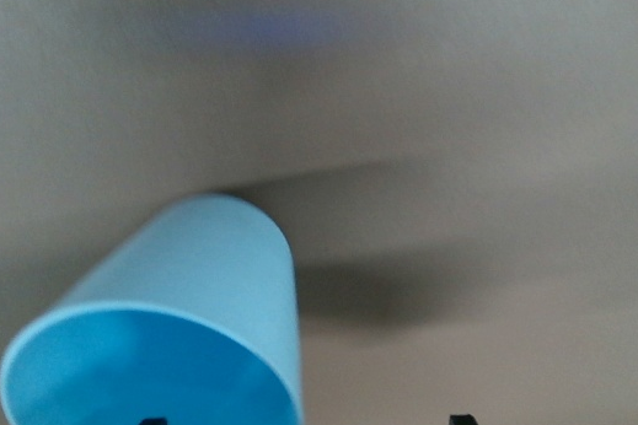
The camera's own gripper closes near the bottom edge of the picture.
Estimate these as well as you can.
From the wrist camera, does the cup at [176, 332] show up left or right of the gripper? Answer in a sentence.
The cup at [176, 332] lies to the gripper's left.
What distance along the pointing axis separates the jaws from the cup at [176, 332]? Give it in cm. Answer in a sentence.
Along the gripper's pointing direction, the cup at [176, 332] lies ahead of the fingertips by 2.4 centimeters.
